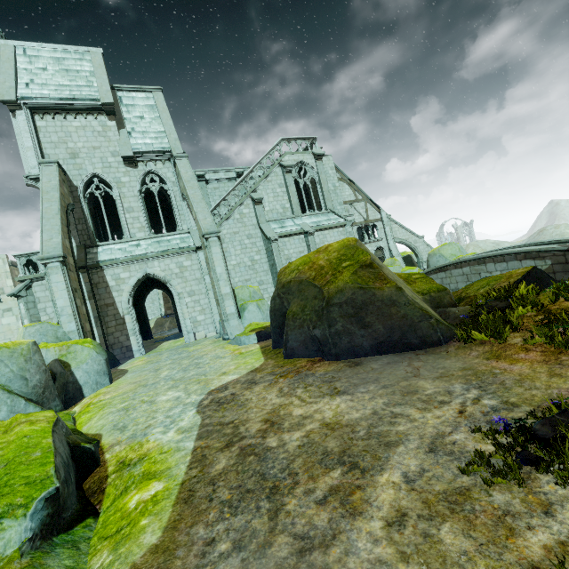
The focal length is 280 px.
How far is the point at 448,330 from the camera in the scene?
6750mm

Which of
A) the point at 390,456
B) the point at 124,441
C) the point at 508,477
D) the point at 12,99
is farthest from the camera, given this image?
the point at 12,99

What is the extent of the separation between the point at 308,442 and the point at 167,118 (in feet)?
75.8

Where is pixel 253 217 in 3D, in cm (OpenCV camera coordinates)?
(-237, -518, 2197)

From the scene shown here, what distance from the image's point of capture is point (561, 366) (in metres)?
4.23

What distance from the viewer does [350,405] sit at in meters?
4.85

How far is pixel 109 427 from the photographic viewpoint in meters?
6.63

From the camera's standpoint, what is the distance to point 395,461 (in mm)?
3275

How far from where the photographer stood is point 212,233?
1493 centimetres

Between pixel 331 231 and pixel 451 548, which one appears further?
pixel 331 231

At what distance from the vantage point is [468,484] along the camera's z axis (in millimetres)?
2707

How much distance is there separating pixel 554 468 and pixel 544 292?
5821mm

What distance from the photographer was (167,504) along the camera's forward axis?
3525 mm

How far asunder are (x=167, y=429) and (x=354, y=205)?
92.4ft

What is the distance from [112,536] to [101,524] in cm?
63

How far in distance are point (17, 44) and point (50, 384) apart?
22568 mm

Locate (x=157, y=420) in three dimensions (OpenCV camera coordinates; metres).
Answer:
(-2.81, 3.01, 6.32)

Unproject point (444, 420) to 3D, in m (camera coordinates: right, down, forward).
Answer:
(2.16, 1.82, 3.82)

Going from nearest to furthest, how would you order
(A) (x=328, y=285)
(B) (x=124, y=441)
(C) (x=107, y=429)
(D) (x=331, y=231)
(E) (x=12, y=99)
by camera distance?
1. (B) (x=124, y=441)
2. (C) (x=107, y=429)
3. (A) (x=328, y=285)
4. (E) (x=12, y=99)
5. (D) (x=331, y=231)

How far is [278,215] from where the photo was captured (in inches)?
897

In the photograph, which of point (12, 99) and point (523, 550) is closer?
point (523, 550)

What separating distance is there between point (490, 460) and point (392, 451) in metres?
1.01

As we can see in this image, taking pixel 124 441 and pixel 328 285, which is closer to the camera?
pixel 124 441
